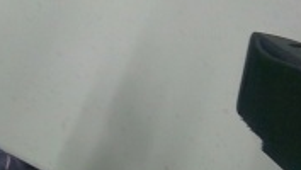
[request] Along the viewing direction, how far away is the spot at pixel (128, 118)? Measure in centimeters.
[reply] about 16.7cm
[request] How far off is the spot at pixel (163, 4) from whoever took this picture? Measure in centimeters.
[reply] about 18.9cm
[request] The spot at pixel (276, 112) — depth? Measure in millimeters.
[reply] about 95mm
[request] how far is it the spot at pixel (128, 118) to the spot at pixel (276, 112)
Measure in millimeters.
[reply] about 82mm
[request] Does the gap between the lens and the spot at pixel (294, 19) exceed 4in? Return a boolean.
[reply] true
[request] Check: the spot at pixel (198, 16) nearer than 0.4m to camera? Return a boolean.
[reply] true
